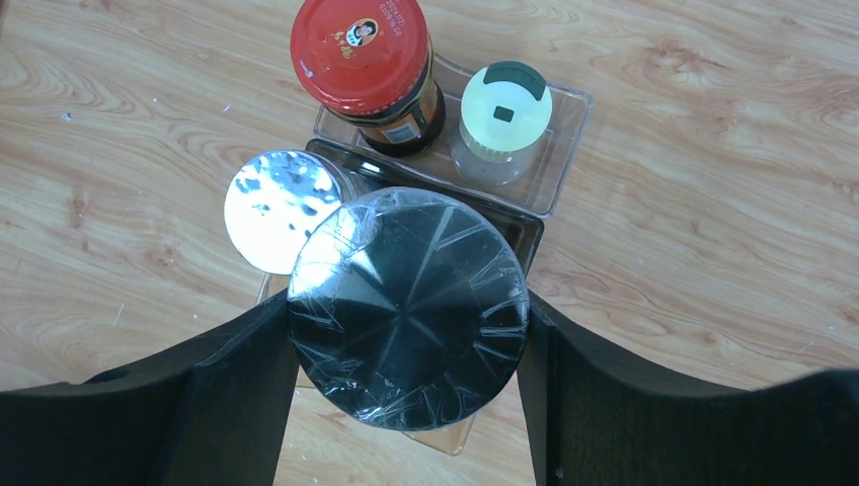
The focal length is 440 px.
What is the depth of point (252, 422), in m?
0.102
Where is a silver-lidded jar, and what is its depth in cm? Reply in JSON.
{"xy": [282, 208], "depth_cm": 19.3}
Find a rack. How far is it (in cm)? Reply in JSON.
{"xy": [567, 111], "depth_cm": 32.6}
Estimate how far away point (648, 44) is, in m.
0.319
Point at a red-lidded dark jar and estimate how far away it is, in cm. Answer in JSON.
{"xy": [363, 56], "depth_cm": 20.0}
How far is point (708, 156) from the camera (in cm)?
31.7
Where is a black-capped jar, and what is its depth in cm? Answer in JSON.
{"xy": [408, 304], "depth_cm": 11.9}
